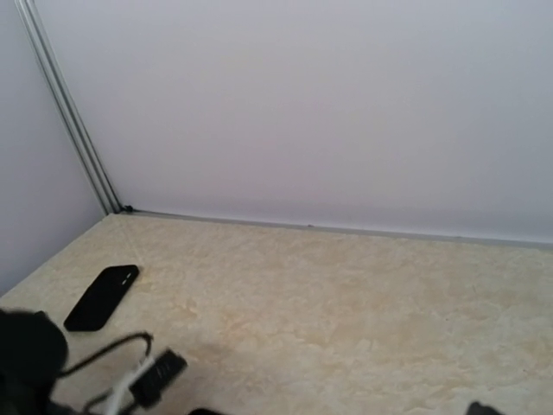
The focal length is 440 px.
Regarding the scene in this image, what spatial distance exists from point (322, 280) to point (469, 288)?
0.623 ft

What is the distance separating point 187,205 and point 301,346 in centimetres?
49.2

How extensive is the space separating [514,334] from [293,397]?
0.238m

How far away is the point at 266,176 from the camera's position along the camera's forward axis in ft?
2.445

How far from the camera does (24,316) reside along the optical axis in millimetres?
279

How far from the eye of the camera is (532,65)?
1.439 feet

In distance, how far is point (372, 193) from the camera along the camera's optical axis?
0.649m

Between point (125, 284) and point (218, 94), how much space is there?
13.57 inches

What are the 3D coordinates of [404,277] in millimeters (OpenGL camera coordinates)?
(168, -88, -542)

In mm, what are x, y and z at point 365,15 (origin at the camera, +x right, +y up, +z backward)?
(115, 238, -513)

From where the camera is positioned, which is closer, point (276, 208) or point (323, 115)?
point (323, 115)

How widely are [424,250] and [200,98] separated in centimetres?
43.3

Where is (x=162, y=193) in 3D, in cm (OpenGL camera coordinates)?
(-23.6, 3.1, -93.0)

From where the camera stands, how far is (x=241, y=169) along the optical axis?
76.6 centimetres

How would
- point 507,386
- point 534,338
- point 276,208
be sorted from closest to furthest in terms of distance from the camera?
1. point 507,386
2. point 534,338
3. point 276,208

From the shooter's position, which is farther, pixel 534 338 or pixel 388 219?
pixel 388 219

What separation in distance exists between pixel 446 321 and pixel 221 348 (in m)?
0.264

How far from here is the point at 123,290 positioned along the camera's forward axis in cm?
68.4

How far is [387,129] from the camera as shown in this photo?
0.580m

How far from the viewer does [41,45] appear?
85.5cm

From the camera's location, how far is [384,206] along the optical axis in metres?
0.650

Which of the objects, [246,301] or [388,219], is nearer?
[246,301]

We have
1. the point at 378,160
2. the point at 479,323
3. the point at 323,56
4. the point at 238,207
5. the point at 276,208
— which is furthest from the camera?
the point at 238,207
